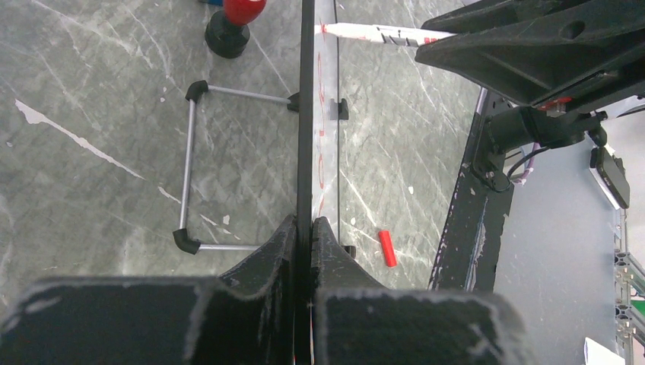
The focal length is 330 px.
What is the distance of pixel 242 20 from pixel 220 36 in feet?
0.12

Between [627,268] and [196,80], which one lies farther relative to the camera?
[627,268]

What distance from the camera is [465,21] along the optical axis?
0.19 meters

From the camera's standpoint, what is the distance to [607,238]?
2.363 ft

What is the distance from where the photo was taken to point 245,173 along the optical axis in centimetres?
31.4

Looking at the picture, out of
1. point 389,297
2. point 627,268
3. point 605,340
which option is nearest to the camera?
point 389,297

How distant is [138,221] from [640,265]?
39.10 inches

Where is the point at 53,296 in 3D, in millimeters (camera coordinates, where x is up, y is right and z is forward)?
(-12, -27, 33)

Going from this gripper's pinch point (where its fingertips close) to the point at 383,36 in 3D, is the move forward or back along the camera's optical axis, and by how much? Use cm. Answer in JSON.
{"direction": "forward", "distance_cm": 4.3}

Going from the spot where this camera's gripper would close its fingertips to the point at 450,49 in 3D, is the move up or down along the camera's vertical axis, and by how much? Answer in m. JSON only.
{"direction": "up", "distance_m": 0.094}

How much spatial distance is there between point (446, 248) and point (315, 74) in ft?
1.20

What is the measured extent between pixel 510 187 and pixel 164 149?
52.7cm

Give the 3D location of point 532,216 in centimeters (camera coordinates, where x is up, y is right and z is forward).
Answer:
(-5.5, 36.8, 56.9)

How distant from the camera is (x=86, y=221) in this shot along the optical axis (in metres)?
0.24

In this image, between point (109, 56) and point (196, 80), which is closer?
point (109, 56)

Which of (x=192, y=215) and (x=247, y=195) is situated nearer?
(x=192, y=215)

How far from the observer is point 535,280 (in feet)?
1.74

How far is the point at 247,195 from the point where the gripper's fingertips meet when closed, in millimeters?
173

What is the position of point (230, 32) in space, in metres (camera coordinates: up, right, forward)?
(0.145, -0.087, 0.311)

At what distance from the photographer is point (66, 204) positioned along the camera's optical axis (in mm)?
237

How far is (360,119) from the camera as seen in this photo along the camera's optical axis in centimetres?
40.7

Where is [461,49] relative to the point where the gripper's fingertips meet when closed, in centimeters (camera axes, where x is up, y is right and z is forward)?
(9.3, 8.5, 3.4)

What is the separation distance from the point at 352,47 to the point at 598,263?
675mm

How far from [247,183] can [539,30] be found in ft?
0.81

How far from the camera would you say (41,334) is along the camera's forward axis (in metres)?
0.03

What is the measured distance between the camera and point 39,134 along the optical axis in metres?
0.24

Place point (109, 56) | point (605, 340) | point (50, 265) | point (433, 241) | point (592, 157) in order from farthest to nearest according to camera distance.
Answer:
point (592, 157) → point (605, 340) → point (433, 241) → point (109, 56) → point (50, 265)
